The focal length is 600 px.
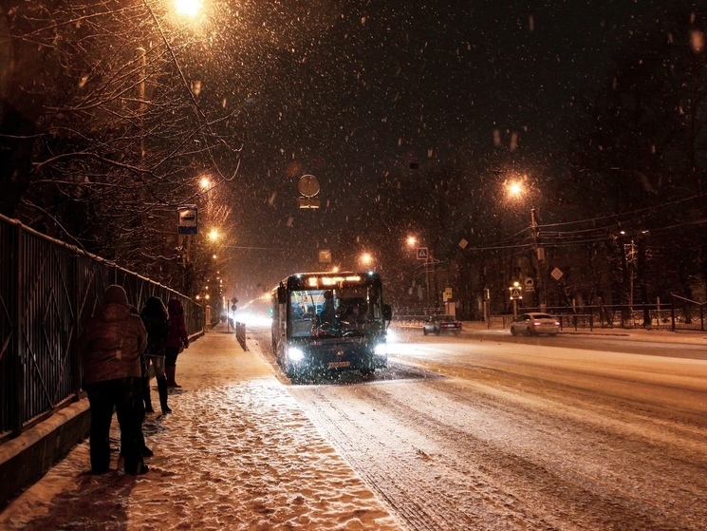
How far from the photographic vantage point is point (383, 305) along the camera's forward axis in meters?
15.5

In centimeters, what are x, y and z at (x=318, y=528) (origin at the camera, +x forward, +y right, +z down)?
(438, -26, 192)

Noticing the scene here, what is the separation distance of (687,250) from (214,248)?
104 ft

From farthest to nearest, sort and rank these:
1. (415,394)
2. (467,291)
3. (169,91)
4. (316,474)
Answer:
(467,291)
(415,394)
(169,91)
(316,474)

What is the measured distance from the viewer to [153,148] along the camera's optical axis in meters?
11.5

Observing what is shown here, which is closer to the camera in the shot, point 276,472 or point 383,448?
point 276,472

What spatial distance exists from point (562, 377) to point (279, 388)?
642cm

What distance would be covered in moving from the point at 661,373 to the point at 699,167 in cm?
2866

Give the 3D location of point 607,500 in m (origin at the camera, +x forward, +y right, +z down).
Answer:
(5.09, 2.17, 2.00)

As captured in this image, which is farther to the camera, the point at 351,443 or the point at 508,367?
the point at 508,367

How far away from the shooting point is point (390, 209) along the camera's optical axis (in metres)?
64.4

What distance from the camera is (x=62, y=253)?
24.0 feet

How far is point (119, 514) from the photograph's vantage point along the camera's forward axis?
4.67 meters

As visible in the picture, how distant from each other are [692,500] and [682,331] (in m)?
31.1

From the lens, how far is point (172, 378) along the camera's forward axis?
12597 millimetres

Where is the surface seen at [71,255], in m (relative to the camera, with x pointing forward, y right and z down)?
(7.71, -3.64, -0.13)

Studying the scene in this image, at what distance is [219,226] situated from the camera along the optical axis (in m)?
35.4

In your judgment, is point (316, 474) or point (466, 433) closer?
point (316, 474)

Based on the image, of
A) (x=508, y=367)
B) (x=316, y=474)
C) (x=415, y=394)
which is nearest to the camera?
(x=316, y=474)

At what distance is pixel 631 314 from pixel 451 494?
3540 centimetres

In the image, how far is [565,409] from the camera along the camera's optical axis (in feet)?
31.0

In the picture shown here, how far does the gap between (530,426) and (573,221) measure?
1649 inches

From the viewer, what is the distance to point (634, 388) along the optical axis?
455 inches
